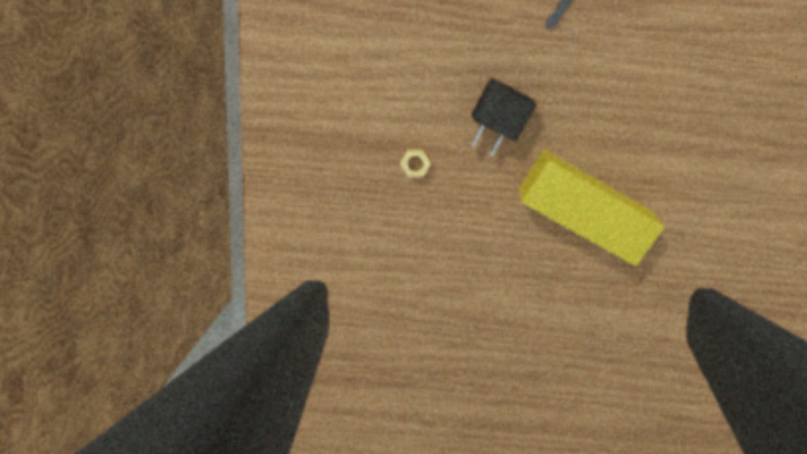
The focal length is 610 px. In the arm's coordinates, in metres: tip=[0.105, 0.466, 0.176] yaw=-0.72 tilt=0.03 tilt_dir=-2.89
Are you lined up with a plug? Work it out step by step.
Plug: pixel (502, 111)
Spot straight below the gripper: (487, 101)
Offset right in the image ≈ 0.009 m
Offset up in the image ≈ -0.006 m
Image right, in the arm's axes = (cos(yaw), sin(yaw)) = (cos(-0.72), sin(-0.72)) = (0.752, -0.659)
Image up, in the arm's axes = (-sin(yaw), cos(yaw)) = (0.659, 0.752)
Move = offset right * image right + offset up * image up = 0.009 * (0.752, -0.659) + (-0.006) * (0.659, 0.752) = (0.003, -0.010) m
Target = tip + move = (0.105, 0.466) + (0.003, -0.010) = (0.108, 0.456) m
Length of the move = sqrt(0.003^2 + (-0.010)^2) = 0.010 m
Lined up (within 0.02 m)? 0.010 < 0.02, so yes
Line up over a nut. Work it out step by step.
Nut: pixel (415, 170)
Spot straight below the gripper: (487, 101)
Offset right in the image ≈ -0.042 m
Offset up in the image ≈ -0.048 m
Image right, in the arm's axes = (cos(yaw), sin(yaw)) = (cos(-0.72), sin(-0.72)) = (0.752, -0.659)
Image up, in the arm's axes = (-sin(yaw), cos(yaw)) = (0.659, 0.752)
Move = offset right * image right + offset up * image up = -0.042 * (0.752, -0.659) + (-0.048) * (0.659, 0.752) = (-0.063, -0.008) m
Target = tip + move = (0.105, 0.466) + (-0.063, -0.008) = (0.042, 0.458) m
Length of the move = sqrt((-0.063)^2 + (-0.008)^2) = 0.064 m
Lined up to begin with (within 0.02 m)? 0.064 >= 0.02, so no
